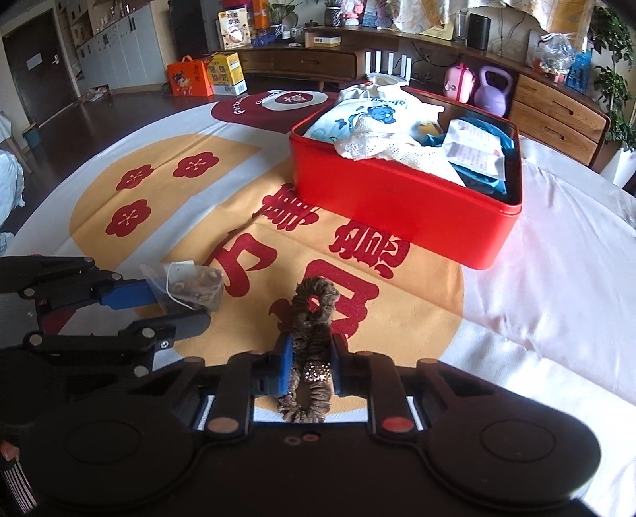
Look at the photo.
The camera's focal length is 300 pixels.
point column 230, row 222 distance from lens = 238mm
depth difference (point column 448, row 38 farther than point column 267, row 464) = 1043mm
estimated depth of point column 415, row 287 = 192mm
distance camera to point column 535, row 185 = 263mm
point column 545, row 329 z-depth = 162mm
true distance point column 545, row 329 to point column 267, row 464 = 212mm
